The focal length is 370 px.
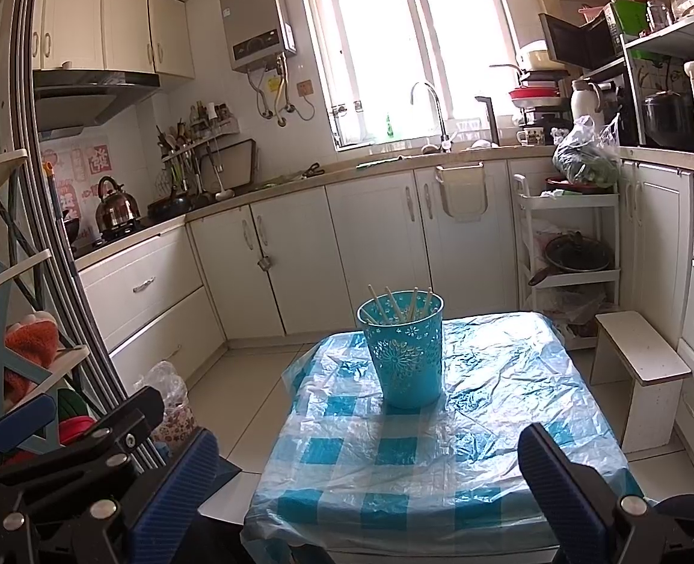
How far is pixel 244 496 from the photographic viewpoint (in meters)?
0.94

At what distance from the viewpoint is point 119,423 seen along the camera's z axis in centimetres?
11.8

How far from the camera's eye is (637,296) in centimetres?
95.3

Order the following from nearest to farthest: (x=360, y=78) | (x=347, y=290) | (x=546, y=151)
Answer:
1. (x=546, y=151)
2. (x=347, y=290)
3. (x=360, y=78)

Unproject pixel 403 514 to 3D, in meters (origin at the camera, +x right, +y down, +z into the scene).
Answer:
(0.062, 0.261, 0.355)

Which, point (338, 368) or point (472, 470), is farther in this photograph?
point (338, 368)

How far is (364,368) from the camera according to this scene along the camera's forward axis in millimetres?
704

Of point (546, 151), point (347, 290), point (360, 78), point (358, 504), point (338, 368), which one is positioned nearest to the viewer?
point (358, 504)

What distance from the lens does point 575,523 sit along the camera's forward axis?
68 mm

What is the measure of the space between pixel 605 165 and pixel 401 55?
132.9 centimetres

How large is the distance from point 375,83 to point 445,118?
0.43 m

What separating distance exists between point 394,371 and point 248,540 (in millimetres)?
330

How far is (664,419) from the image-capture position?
66.3 centimetres

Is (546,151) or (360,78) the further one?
(360,78)

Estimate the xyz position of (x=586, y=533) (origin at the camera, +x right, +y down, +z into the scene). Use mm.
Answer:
(60, 62, 62)

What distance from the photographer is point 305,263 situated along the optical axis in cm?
164.7

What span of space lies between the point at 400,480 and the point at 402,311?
28.1cm

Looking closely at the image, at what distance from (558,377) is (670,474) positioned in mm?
606

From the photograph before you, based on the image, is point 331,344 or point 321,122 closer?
point 331,344

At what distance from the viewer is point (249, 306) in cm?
179.5

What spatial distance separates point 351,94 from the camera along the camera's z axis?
6.244ft

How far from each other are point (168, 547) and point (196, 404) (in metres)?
1.62

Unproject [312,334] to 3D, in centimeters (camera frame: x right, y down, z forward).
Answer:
(-16.9, 25.0, 177.7)
